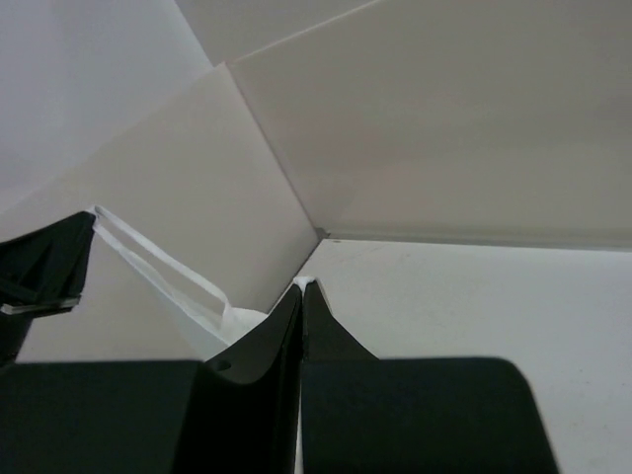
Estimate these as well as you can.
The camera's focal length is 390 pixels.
the spot at pixel x=19, y=82 depth from viewpoint	26 inches
the spot at pixel x=273, y=161 depth from viewpoint	44 inches
the spot at pixel x=415, y=291 depth from viewpoint	34 inches
the spot at pixel x=487, y=169 depth from viewpoint	30 inches
the spot at pixel x=11, y=125 depth from viewpoint	26 inches
the spot at pixel x=505, y=138 depth from viewpoint	28 inches
measured depth of the spot at pixel x=414, y=118	31 inches
true distance the spot at pixel x=415, y=291 to the spot at pixel x=273, y=161	21 inches
